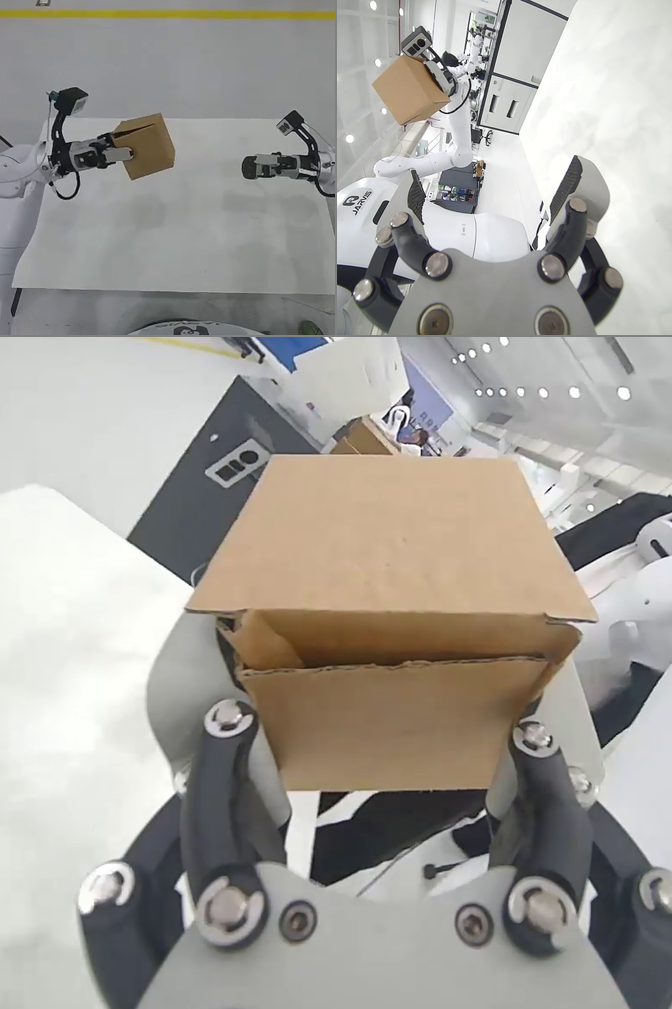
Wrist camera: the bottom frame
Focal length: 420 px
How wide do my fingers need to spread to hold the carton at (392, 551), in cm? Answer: Maybe 7.7 centimetres.
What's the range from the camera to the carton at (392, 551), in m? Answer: I'd say 0.096 metres.
